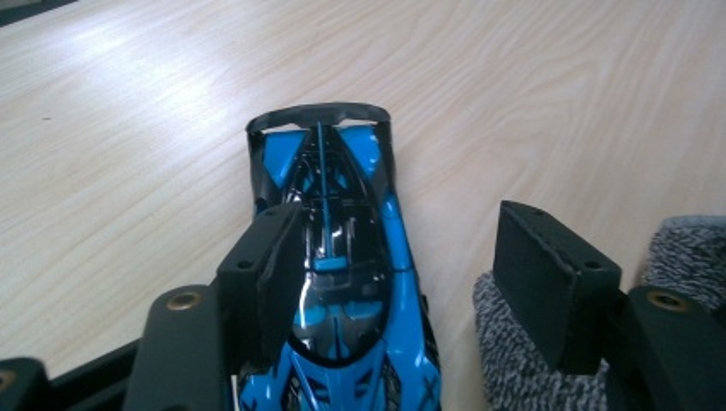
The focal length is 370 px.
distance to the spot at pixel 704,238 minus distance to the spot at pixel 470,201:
-4.8cm
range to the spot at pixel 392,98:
23.9cm
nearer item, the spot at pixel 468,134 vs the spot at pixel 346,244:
The spot at pixel 346,244
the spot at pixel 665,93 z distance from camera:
25.0cm
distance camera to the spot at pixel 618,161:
21.1cm
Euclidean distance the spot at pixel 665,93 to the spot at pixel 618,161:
8.7cm
